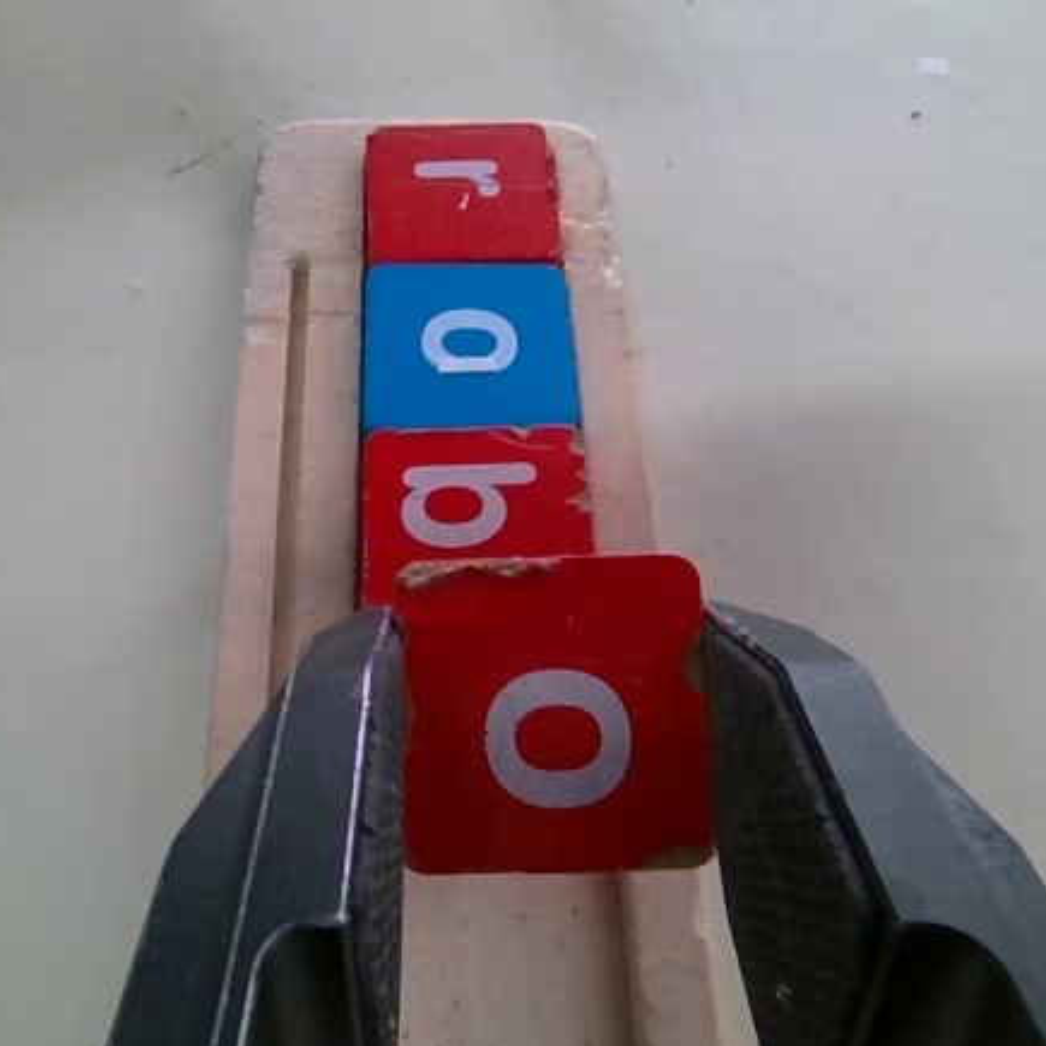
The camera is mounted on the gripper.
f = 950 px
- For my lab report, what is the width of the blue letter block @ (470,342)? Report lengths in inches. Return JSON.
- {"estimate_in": 1.3}
